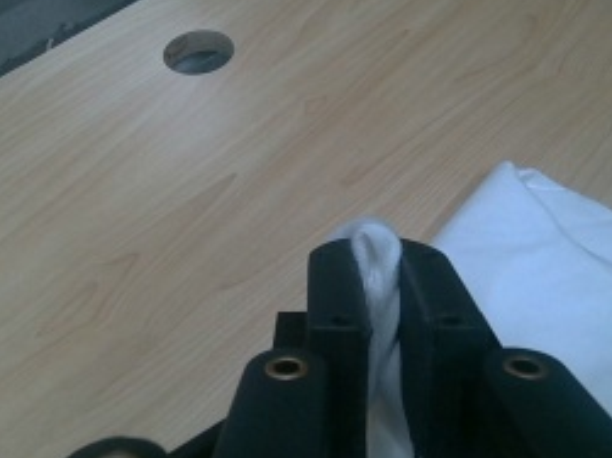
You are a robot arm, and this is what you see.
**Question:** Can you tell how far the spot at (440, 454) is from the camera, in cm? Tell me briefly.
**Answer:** It's about 7.8 centimeters away.

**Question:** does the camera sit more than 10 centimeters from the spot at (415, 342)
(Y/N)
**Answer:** N.

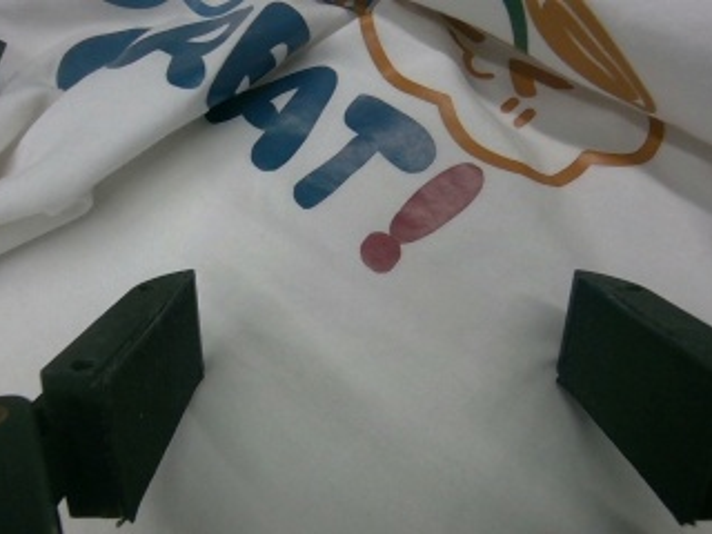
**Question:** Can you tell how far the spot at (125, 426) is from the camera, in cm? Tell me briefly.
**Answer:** It's about 6.2 centimeters away.

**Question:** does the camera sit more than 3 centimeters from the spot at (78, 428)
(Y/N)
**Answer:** Y.

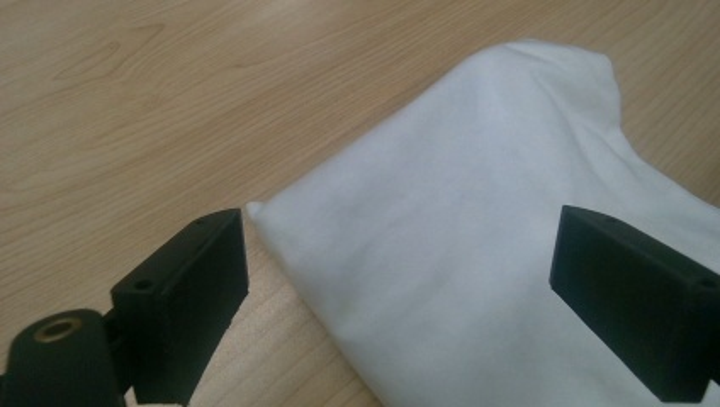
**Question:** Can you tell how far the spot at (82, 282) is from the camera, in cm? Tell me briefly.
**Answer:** It's about 15.0 centimeters away.

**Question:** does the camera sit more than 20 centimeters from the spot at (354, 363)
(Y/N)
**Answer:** N.

